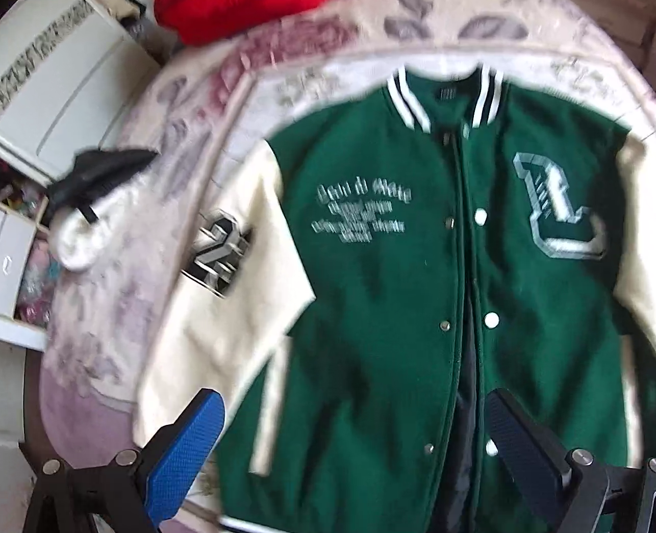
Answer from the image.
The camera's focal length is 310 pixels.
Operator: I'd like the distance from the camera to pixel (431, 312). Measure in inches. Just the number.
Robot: 11.3
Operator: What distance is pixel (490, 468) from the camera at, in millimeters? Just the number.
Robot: 208
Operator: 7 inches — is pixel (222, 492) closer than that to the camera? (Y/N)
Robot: N
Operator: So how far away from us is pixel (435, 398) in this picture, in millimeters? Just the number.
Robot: 255
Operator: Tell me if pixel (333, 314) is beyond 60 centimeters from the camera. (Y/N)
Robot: N
